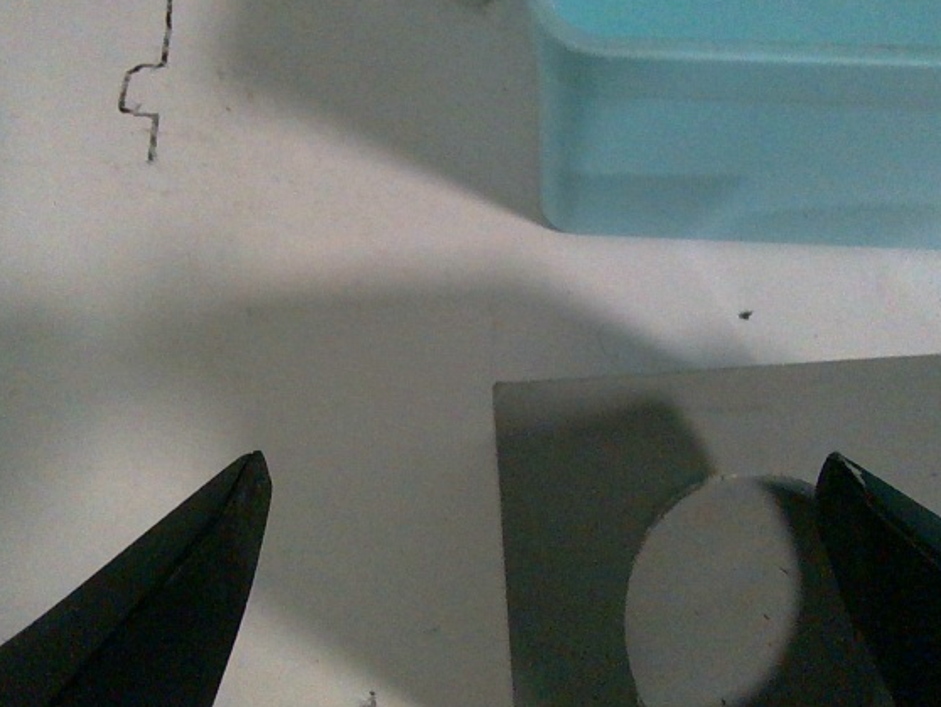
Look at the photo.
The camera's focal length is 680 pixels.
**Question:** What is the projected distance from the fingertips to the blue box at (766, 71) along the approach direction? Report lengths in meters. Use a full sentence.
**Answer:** In the gripper's forward direction, the gap from the tips to the blue box at (766, 71) measures 0.045 meters.

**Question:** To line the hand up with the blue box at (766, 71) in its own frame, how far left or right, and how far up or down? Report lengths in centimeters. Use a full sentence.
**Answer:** To line the gripper up with the blue box at (766, 71) in its own frame, it should move 4.3 centimeters to the right and 4.8 centimeters up.

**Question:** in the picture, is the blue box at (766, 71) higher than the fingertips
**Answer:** Yes.

